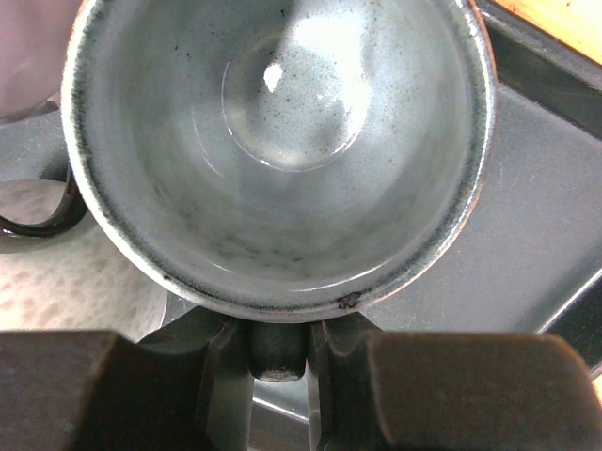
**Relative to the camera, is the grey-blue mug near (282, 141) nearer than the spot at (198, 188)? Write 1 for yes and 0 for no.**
0

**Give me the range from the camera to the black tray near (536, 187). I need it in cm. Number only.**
15.5

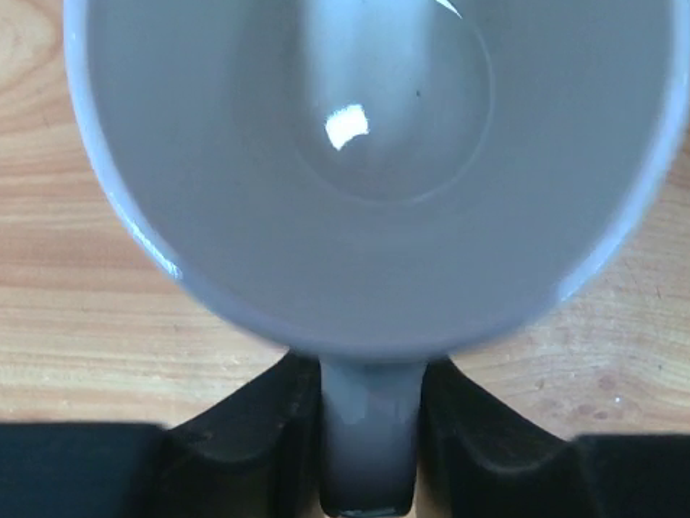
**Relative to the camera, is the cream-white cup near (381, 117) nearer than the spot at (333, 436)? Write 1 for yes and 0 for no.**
0

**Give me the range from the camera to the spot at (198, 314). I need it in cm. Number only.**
18.2

